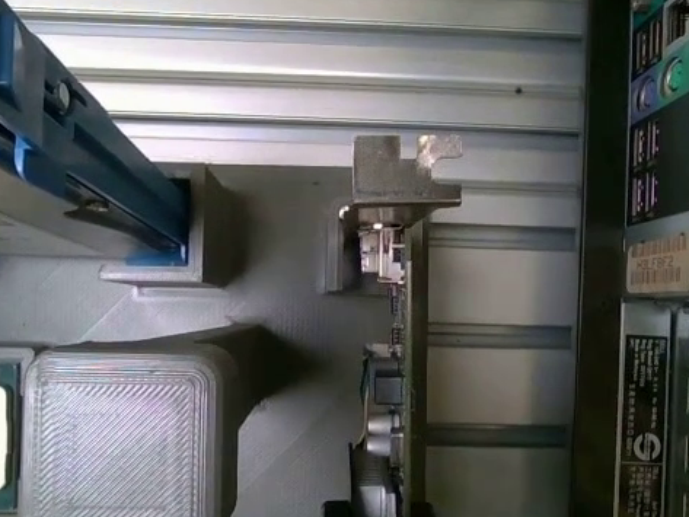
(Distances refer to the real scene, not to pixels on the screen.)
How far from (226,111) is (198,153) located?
0.020 metres

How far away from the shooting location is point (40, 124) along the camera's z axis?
3.30 inches

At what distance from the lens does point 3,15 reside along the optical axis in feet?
0.236

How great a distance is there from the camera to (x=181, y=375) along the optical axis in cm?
7.5

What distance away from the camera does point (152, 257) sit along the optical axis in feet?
0.588

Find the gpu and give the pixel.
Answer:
(401, 366)

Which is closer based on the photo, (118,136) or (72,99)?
(72,99)

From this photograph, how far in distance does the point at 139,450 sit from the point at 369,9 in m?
0.205

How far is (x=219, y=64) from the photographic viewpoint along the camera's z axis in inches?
8.98

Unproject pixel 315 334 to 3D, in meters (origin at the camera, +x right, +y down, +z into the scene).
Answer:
(-0.011, 0.029, 0.214)

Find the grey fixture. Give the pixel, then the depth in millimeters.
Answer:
[296, 382], 212 millimeters

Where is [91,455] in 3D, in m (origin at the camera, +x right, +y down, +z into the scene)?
(-0.033, 0.026, 0.073)

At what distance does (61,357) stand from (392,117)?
17.7 centimetres

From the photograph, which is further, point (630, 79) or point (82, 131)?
point (630, 79)

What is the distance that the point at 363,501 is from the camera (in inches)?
5.01

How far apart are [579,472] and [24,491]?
19.0cm

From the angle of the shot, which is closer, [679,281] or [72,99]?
[72,99]

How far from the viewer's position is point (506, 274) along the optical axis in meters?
0.223

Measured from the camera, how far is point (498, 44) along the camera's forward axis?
0.764 feet
